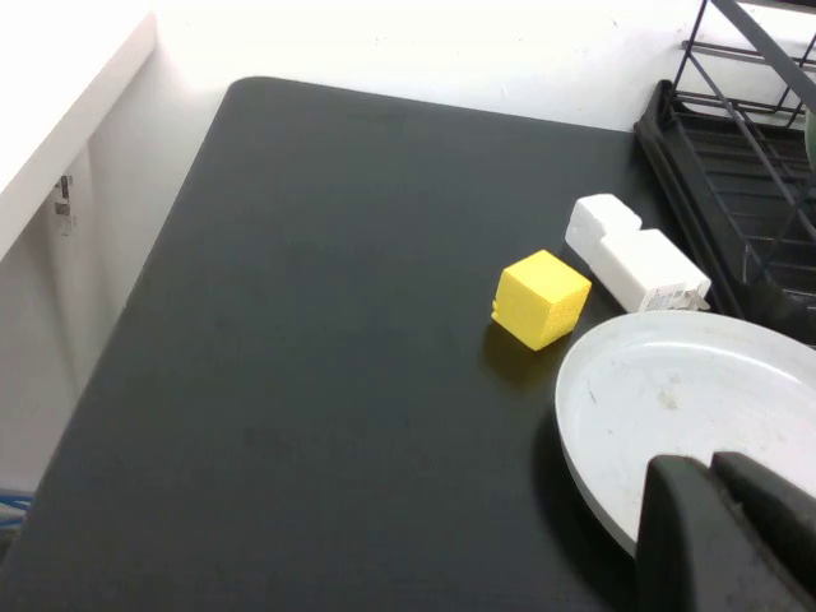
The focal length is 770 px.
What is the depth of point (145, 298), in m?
0.421
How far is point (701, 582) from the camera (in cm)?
7.8
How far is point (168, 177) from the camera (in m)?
0.734
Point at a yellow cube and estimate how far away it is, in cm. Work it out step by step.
Location: (542, 293)
Opposite edges: (513, 335), (564, 262)
Size in pixels = √((564 − 513)² + (335 − 262)²) = 89 px
Actual size ≈ 5.0 cm
Distance = focal length × actual size / size in pixels = 770 × 5.0 / 89 = 43.3 cm
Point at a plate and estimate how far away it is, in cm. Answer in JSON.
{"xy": [695, 385], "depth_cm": 42.7}
